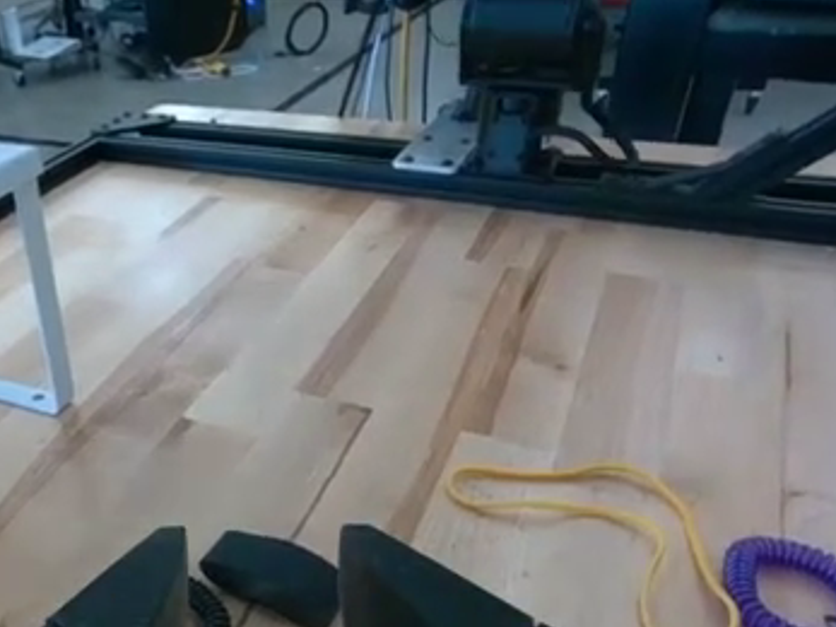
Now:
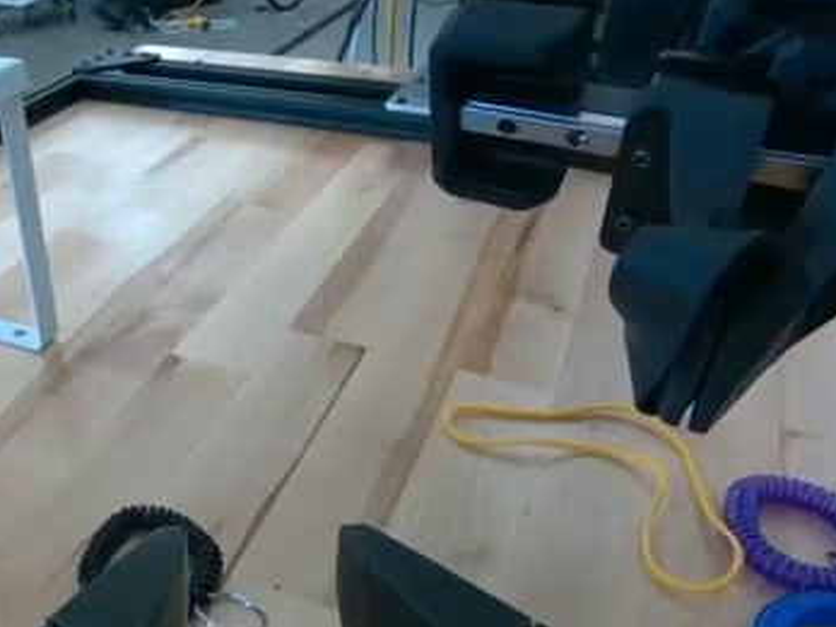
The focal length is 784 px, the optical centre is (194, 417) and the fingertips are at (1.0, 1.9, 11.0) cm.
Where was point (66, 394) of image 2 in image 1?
[81, 458]
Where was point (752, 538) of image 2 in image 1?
[749, 602]
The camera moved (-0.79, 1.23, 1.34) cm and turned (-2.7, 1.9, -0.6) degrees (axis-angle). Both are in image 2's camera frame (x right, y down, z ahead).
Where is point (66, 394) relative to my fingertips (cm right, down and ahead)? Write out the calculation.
Match in image 1: (81, 458)
Lens distortion: small
With the camera's turn undone = (81, 458) rotated by (2.7, -1.9, 0.6) degrees = (54, 420)
Disparity in y = 420 - 394 = 26 px
Pixels from centre = 420 - 417 = 3 px
Depth = (focal length * move down - pixels from centre * move ahead) / disparity = (784 * 1.23 - 3 * 1.34) / 26 = (964.32 - 4.02) / 26 = 960.3 / 26 = 36.9 cm
Right of the camera = (x - centre x) * depth / focal length = (66 - 194) * 36.9 / 784 = -6.0 cm
Down from the camera = (y - centre y) * depth / focal length = (394 - 417) * 36.9 / 784 = -1.1 cm
From the fingertips = (right, down, depth) - fingertips = (-6.0, -1.1, 36.9) - (1.0, 1.9, 11.0) = (-7.0, -3.0, 25.9) cm
Between the fingers? no
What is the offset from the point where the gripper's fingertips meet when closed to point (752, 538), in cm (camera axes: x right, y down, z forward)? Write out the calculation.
Match in image 1: (749, 602)
Lens distortion: small
With the camera's turn undone = (749, 602) rotated by (2.7, -1.9, 0.6) degrees = (704, 565)
Disparity in x = 704 - 752 = -48 px
Pixels from centre = 704 - 194 = 510 px
Depth = (focal length * move right - pixels from centre * move ahead) / disparity = (784 * (-0.79) - 510 * 1.34) / (-48) = (-619.36 - 683.4) / (-48) = -1302.76 / (-48) = 27.1 cm
Right of the camera ~ 19.6 cm
Down from the camera ~ 4.2 cm
From the fingertips = (right, down, depth) - fingertips = (19.6, 4.2, 27.1) - (1.0, 1.9, 11.0) = (18.6, 2.3, 16.1) cm
Between the fingers? no
